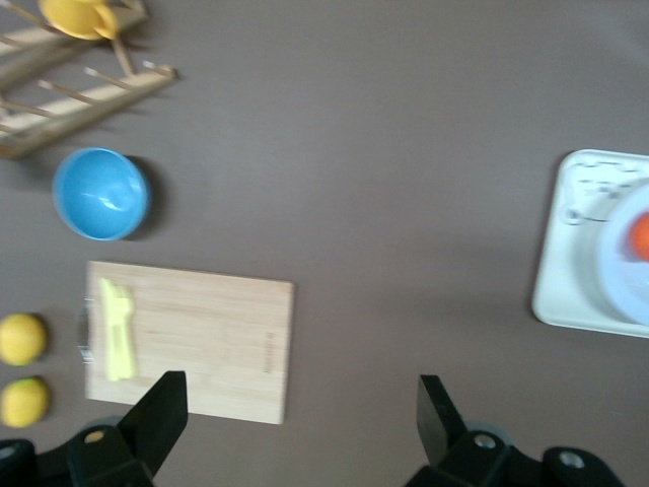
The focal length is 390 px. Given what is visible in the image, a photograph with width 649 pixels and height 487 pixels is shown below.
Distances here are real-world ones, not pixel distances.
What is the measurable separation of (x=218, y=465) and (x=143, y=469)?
688 millimetres

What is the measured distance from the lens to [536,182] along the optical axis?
0.586 m

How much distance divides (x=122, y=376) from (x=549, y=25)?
2.781 ft

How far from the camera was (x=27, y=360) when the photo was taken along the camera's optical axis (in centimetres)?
63.8

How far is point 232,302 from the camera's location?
62.3 cm

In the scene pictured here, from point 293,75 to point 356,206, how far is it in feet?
0.713

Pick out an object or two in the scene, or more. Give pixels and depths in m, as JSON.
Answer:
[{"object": "blue bowl", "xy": [100, 193], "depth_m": 0.609}, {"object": "board", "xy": [204, 339], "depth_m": 0.633}]

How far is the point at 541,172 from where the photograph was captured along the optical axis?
584 mm

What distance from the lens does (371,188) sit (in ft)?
1.973

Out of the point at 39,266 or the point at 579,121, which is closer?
the point at 579,121

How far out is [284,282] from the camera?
615mm

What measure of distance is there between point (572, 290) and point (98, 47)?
32.14 inches

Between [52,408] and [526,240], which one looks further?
[52,408]

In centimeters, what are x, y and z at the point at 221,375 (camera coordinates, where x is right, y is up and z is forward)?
(-17.3, -20.9, 64.0)

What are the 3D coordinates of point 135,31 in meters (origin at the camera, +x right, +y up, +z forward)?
(-0.292, 0.328, 0.592)

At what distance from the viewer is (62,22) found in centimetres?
51.8

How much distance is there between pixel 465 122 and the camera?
581 mm

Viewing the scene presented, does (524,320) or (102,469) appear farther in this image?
(524,320)
